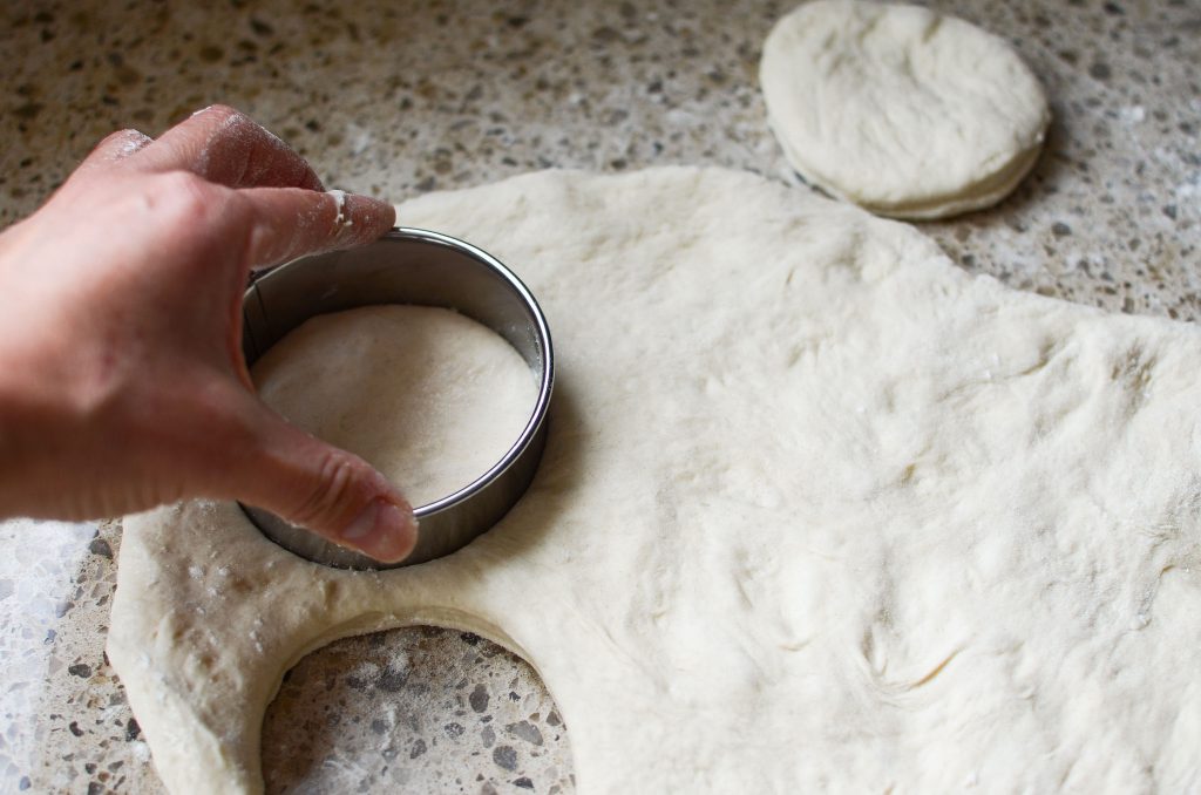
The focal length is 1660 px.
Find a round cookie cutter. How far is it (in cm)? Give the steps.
Location: (427, 287)
Opposite edges: (379, 239), (460, 547)
Apparent span = √((460 − 379)² + (547 − 239)²) = 318 px
True span ≈ 8.3 cm
Depth = focal length × true span ÷ apparent span = 1660 × 8.3 ÷ 318 = 43.3 cm
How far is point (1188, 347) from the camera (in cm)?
43.8
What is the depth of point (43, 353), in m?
0.33
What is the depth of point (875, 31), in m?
0.54
